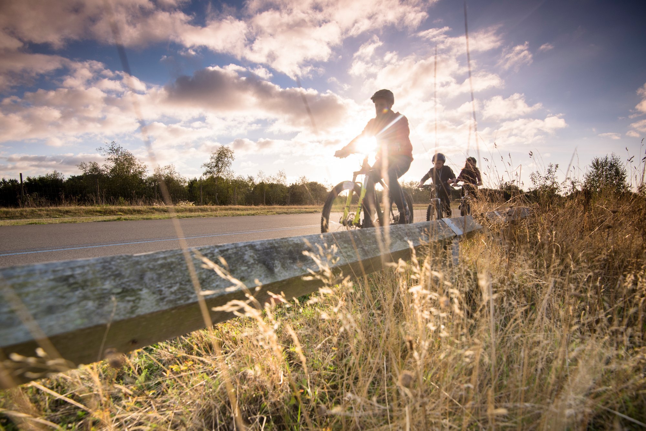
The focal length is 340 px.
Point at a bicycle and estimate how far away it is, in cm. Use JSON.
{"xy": [355, 217], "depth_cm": 393.2}
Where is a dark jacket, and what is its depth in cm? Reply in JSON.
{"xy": [387, 135], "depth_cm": 417.7}
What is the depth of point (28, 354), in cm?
118.8
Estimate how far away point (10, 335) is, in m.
1.153
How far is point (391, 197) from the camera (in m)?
4.085
